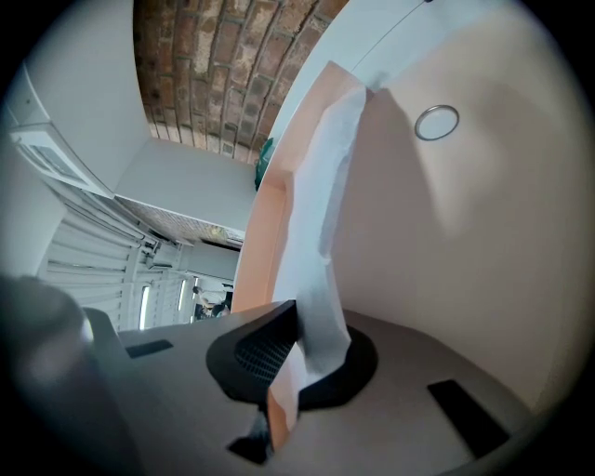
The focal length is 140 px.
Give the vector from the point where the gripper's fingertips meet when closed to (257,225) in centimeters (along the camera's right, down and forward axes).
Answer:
(-5.3, -6.6, 9.8)

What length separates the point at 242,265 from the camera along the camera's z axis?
18.3 centimetres

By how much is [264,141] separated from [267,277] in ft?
1.505

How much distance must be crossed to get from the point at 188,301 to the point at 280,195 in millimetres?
5072

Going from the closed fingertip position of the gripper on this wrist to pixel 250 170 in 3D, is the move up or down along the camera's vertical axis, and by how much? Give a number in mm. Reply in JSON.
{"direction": "up", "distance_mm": 272}

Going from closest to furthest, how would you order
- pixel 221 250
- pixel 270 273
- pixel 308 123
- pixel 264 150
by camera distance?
pixel 308 123
pixel 270 273
pixel 264 150
pixel 221 250

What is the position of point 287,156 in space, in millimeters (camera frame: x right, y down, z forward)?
(-13, -101, 169)

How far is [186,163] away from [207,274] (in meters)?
2.153

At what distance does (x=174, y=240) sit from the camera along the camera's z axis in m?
2.649

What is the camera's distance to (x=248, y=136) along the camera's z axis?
41.0 centimetres

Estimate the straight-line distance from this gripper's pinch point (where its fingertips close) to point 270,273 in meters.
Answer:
0.085

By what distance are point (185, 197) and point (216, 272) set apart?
2.119m

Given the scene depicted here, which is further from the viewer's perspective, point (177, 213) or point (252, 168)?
point (252, 168)

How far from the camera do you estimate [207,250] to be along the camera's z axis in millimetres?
2105

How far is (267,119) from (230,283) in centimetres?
239.3

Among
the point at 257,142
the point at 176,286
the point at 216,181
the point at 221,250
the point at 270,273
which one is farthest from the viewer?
the point at 176,286

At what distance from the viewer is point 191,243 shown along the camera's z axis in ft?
8.017

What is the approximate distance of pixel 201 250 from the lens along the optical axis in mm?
2060

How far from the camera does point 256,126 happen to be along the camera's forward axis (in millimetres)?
376

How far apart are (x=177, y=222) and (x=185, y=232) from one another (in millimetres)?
509

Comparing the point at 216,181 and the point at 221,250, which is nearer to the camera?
the point at 216,181

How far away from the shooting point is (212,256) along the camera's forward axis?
2109mm

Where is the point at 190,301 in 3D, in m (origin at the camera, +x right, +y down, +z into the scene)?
(-3.295, 2.057, 3.448)

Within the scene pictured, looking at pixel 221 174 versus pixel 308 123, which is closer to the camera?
pixel 308 123

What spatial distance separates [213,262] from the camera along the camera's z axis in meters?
2.080

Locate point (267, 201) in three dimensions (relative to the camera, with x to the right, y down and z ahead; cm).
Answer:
(-4.9, -5.3, 21.8)
